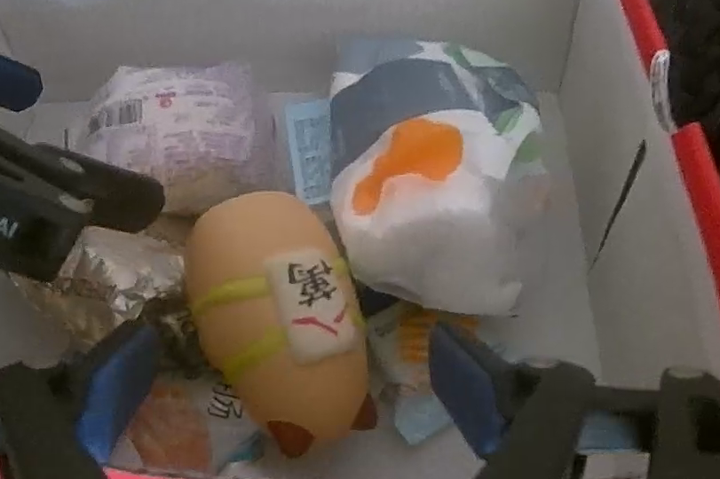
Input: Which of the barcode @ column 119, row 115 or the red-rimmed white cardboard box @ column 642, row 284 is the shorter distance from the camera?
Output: The red-rimmed white cardboard box.
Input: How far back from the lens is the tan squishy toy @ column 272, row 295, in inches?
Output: 6.8 inches.
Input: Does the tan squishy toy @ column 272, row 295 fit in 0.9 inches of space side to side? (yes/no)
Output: No.
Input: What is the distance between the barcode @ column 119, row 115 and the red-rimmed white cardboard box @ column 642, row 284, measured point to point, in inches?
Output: 7.8 inches.
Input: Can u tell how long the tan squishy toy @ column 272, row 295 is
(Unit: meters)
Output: 0.073 meters.
